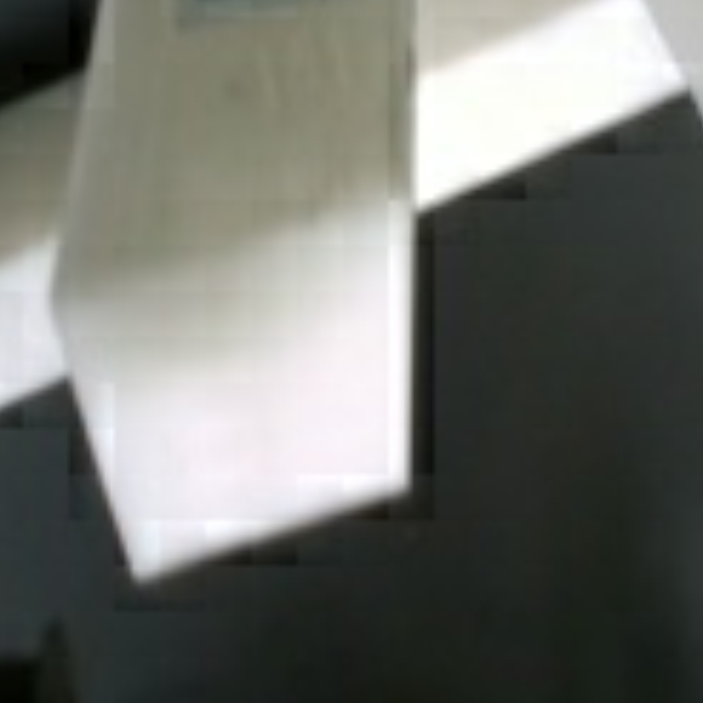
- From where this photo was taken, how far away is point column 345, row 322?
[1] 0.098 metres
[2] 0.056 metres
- [1] 0.098 metres
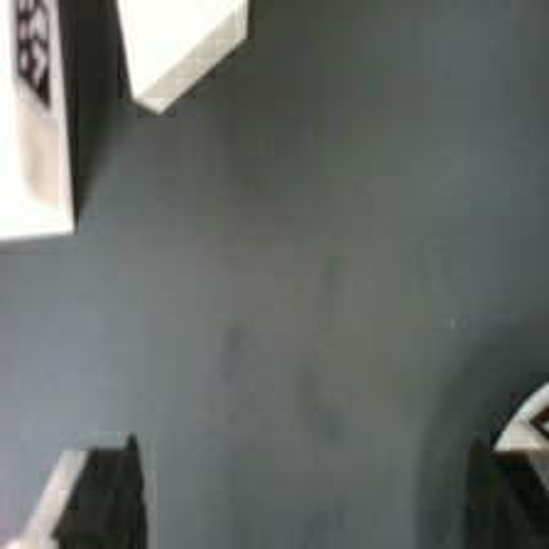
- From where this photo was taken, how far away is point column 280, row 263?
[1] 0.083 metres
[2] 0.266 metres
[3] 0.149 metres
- [3] 0.149 metres
